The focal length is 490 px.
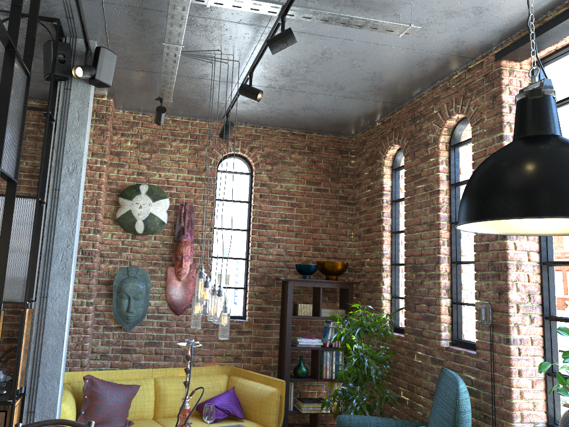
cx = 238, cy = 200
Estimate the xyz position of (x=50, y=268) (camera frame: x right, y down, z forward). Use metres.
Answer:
(-1.28, 0.46, 3.33)

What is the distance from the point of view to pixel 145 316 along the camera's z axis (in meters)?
4.87

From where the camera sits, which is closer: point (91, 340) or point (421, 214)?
point (421, 214)

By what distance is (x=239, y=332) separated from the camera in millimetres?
5036

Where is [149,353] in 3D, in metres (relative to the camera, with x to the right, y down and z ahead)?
(-0.87, 1.50, 4.83)

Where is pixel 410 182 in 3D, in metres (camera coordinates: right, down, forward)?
(1.53, -0.17, 4.35)

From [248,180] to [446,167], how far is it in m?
2.14

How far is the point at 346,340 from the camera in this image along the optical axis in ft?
13.5

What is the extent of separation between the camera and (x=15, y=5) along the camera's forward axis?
2.39 m

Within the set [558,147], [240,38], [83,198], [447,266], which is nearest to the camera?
[558,147]

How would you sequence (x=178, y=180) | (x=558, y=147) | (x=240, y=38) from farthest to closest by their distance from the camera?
(x=178, y=180) > (x=240, y=38) > (x=558, y=147)

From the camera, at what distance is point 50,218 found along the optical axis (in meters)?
3.38

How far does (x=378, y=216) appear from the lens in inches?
192

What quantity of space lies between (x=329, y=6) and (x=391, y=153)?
2.18 metres

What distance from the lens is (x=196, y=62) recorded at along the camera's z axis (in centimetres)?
391

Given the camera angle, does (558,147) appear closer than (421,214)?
Yes

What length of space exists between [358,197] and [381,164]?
0.58 metres

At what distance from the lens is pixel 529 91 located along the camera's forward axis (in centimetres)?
168

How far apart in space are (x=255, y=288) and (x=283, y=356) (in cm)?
73

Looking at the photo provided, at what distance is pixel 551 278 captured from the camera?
123 inches

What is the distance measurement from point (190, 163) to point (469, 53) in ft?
9.24

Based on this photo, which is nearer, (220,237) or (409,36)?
(409,36)

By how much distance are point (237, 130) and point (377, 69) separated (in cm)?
186
